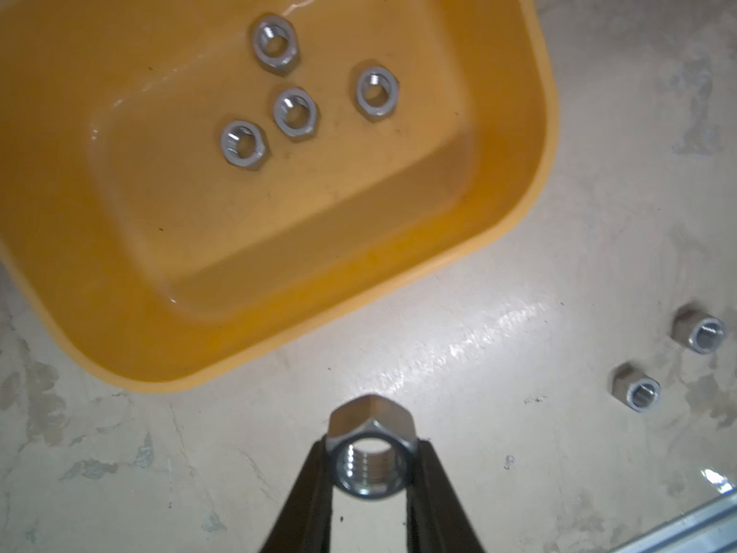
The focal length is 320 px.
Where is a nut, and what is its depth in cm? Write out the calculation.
Pixel: (371, 437)
Edges: (328, 456), (416, 436)
Apparent size = √((416 - 328)² + (456 - 436)²) = 90 px
Actual size ≈ 2.4 cm
Distance = focal length · actual size / apparent size = 320 · 2.4 / 90 = 8.5 cm
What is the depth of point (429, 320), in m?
0.21
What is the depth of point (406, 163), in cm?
19.0
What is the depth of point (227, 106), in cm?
17.9
